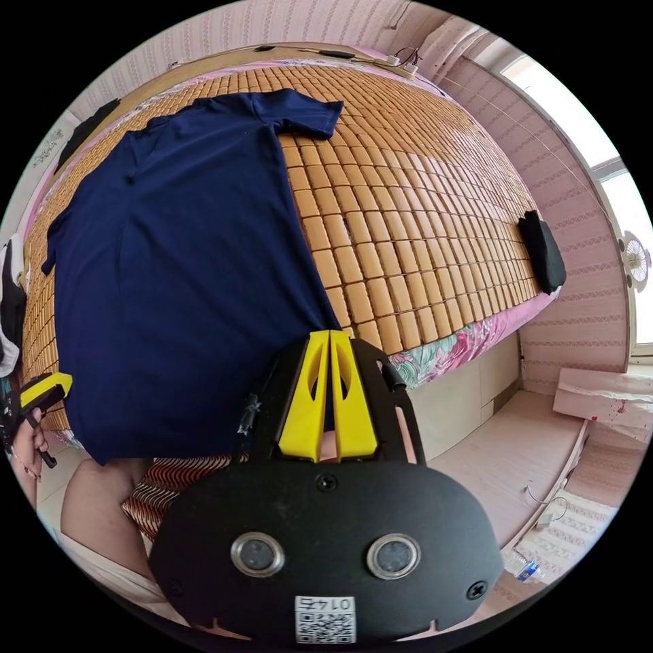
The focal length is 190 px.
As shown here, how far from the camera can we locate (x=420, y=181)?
0.207 metres

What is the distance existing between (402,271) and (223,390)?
0.222 metres

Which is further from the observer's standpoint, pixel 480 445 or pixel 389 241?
pixel 480 445

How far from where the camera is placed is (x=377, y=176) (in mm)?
194

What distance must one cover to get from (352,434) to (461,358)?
9.85 inches

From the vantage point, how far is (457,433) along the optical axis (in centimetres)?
82.0

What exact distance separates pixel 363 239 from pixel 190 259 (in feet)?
0.587

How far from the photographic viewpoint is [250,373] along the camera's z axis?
0.539ft

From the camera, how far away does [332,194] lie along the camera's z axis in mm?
183

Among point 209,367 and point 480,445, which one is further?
point 480,445

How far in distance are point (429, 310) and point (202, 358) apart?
0.242m

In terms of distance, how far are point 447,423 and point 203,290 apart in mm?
1115

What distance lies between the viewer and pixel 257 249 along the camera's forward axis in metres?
0.163

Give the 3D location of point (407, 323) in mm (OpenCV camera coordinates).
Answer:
(84, -10, 192)

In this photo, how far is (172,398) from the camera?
0.487ft

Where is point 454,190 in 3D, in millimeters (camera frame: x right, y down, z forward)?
(210, -237, 222)

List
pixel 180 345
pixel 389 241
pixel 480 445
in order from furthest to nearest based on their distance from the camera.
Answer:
1. pixel 480 445
2. pixel 389 241
3. pixel 180 345

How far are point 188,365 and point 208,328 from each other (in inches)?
1.66

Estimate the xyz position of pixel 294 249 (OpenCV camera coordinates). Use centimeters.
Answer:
(-3.2, -7.8, 16.9)

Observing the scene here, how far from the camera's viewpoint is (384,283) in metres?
0.189

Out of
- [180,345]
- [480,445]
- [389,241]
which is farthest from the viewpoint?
[480,445]

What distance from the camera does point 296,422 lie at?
0.066 meters

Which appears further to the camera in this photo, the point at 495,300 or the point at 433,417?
the point at 433,417
